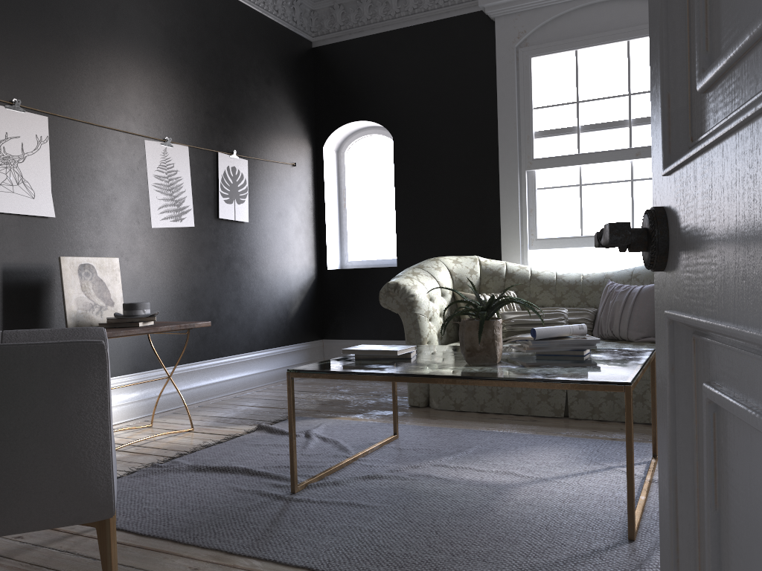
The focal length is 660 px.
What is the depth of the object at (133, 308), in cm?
412.2
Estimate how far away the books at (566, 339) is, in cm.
318.7
